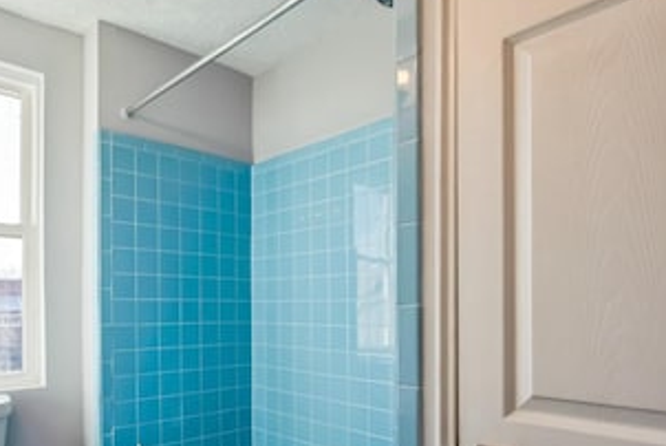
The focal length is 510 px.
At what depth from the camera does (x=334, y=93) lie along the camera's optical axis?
2.39m

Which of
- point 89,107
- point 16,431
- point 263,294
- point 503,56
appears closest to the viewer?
point 503,56

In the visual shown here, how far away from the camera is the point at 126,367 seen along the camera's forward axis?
2015 mm

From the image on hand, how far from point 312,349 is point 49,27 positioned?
5.88 ft

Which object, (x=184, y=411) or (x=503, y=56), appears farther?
(x=184, y=411)

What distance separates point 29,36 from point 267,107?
3.60 feet

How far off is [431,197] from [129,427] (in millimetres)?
1684

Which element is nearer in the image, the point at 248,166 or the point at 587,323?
the point at 587,323

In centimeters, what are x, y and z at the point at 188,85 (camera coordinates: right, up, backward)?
(-72, 63, -247)

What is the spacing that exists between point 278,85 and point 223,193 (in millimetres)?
598

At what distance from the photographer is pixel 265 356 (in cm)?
249

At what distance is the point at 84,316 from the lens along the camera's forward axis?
81.7 inches

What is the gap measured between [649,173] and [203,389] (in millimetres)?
2031

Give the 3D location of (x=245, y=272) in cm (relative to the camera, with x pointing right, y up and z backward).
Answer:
(-48, -28, -261)

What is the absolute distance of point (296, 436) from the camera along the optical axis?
2303 millimetres

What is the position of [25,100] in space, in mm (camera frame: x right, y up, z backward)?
(-1336, 509, -2123)

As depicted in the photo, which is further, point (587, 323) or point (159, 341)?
point (159, 341)

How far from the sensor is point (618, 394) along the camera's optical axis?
794 millimetres

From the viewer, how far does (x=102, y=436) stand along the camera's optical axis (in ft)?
6.25

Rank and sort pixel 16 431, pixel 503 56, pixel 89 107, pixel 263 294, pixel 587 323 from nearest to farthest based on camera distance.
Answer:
pixel 587 323, pixel 503 56, pixel 16 431, pixel 89 107, pixel 263 294

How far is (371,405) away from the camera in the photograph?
2070mm

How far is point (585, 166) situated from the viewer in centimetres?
87

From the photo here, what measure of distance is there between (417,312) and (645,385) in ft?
1.25
